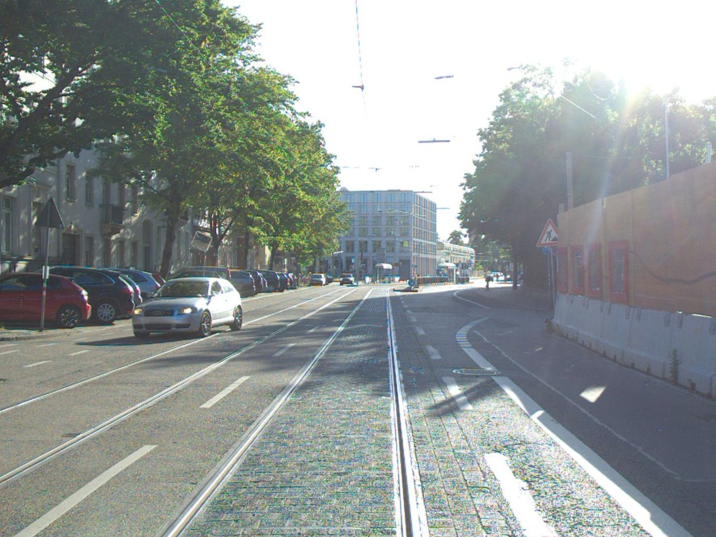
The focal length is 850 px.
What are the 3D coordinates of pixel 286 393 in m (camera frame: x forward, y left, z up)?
(10.72, 0.90, -1.49)

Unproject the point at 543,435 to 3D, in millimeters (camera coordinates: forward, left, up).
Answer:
(7832, -1724, -1485)

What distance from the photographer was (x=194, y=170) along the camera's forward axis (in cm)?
4099

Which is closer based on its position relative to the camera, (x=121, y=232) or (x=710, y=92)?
(x=710, y=92)

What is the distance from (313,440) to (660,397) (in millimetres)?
5097

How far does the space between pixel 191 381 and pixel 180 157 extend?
2410 centimetres

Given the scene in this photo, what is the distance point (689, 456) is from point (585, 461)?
1.01 meters

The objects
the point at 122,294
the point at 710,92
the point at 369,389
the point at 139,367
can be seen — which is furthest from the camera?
the point at 710,92

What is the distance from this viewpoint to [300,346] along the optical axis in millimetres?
17078

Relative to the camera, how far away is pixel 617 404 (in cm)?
983

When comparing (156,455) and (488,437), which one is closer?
(156,455)

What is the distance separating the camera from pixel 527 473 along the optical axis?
6.45m

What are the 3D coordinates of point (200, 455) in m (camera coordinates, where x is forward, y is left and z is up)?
(7.05, 1.29, -1.46)

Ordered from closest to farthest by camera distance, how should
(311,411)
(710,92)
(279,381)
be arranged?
(311,411), (279,381), (710,92)

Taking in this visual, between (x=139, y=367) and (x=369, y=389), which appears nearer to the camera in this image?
(x=369, y=389)

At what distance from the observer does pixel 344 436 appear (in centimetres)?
773

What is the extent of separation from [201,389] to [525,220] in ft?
129

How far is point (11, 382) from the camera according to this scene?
467 inches

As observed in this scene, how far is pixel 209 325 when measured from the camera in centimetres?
2110

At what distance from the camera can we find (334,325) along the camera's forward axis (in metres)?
23.7

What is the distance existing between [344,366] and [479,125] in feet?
138

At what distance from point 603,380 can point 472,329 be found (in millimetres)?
10072

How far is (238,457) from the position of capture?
23.4 feet
